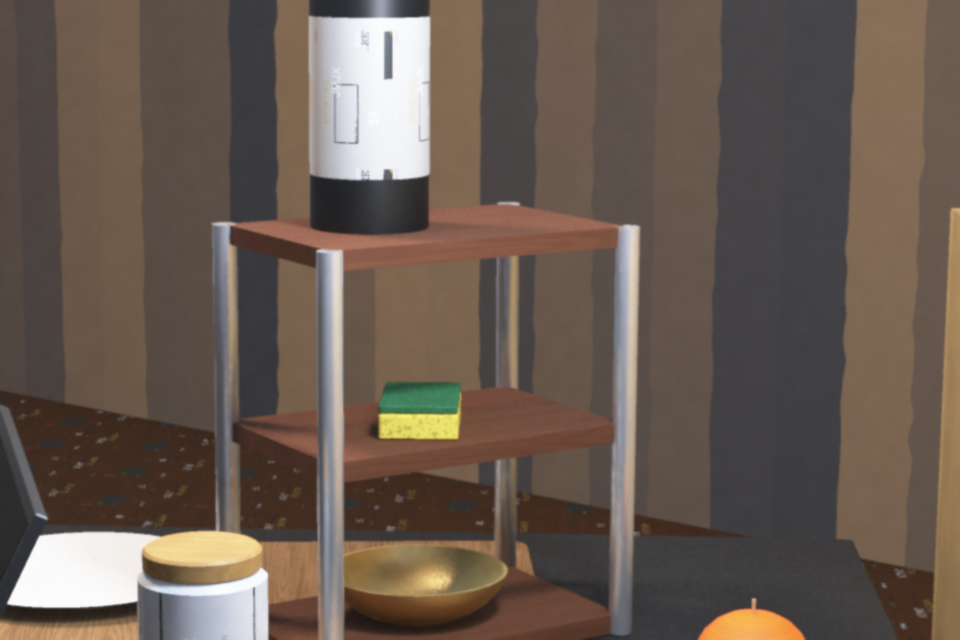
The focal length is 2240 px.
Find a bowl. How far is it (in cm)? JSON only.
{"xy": [420, 578], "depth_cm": 176.5}
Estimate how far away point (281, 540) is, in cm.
197.8
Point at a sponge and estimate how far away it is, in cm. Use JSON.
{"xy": [420, 411], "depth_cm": 162.8}
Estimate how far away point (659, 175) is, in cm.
437.3
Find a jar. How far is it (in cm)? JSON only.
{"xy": [202, 588], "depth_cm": 142.2}
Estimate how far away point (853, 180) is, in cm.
411.7
